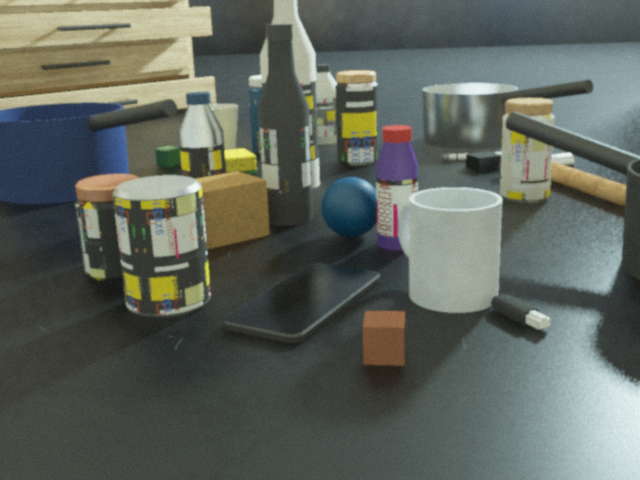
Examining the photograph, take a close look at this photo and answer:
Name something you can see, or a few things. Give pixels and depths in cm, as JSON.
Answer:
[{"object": "can", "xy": [162, 245], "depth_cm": 61.7}, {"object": "ball", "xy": [350, 207], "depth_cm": 80.4}]

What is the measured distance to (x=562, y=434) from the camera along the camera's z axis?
450mm

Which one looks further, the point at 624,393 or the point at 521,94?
the point at 521,94

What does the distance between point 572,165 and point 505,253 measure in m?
0.401

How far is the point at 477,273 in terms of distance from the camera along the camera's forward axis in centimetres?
62.2

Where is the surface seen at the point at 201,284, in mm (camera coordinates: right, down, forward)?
(-103, 39, 649)

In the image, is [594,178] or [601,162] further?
[594,178]

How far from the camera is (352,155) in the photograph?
1.201m

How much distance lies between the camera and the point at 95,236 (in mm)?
712

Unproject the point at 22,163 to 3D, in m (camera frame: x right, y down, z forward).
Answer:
(-0.407, -0.105, 1.021)

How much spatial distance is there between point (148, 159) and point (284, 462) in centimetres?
96.8

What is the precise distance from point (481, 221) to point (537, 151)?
1.185 feet

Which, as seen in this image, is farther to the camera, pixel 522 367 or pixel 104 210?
pixel 104 210

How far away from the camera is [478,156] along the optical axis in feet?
3.738

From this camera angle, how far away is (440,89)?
4.688 ft

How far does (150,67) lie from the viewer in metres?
1.900

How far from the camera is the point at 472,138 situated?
130.5 cm

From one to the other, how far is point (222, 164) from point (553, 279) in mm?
430
